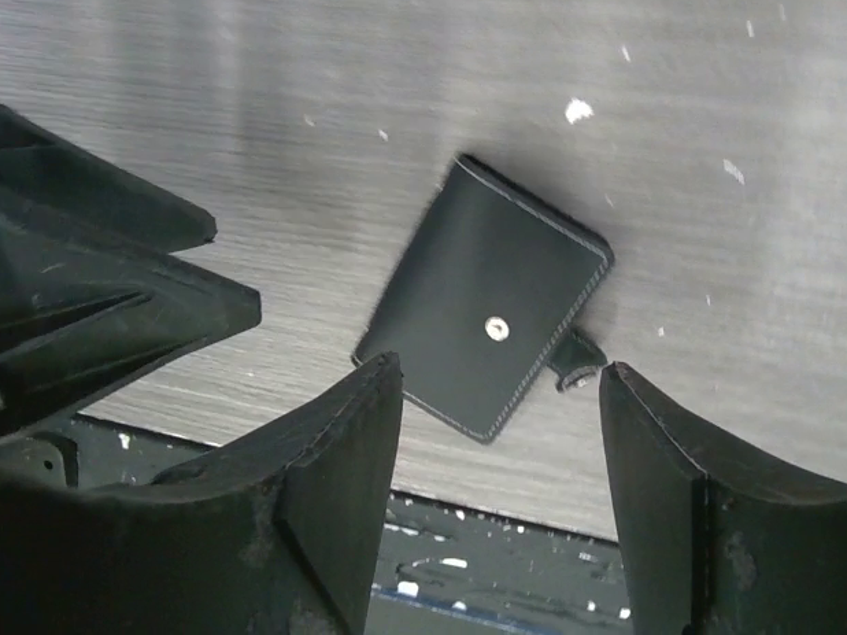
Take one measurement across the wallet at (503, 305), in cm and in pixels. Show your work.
Physical size: about 10.6 cm
Edges: (435, 416), (560, 213)
Size in pixels = sqrt((560 - 435)^2 + (416 - 213)^2) = 238 px
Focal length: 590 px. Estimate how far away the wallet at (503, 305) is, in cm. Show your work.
Distance from the camera = focal length * physical size / size in pixels = 590 * 10.6 / 238 = 26.3 cm
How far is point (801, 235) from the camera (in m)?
0.230
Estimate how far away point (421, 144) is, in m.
0.251
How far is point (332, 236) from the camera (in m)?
0.271
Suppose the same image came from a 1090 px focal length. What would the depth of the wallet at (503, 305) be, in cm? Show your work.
Distance from the camera = focal length * physical size / size in pixels = 1090 * 10.6 / 238 = 48.5 cm
